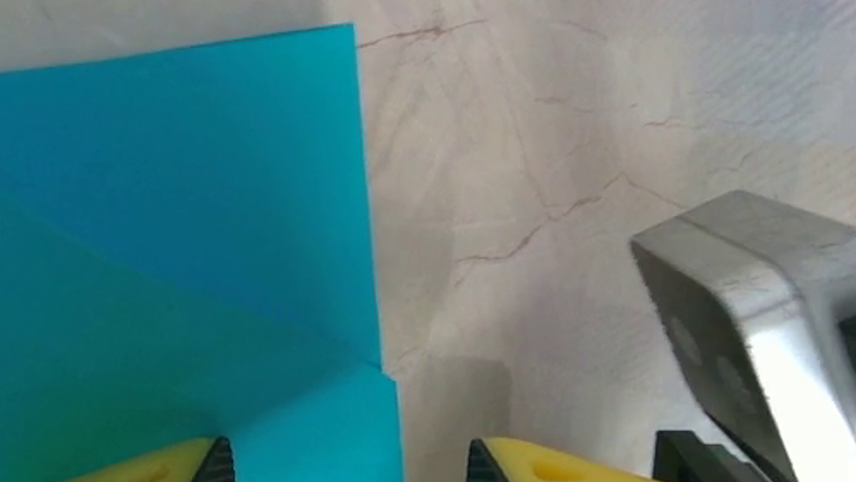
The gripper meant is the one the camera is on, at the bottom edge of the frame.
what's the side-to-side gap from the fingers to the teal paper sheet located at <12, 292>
Close to 1.5 in left.
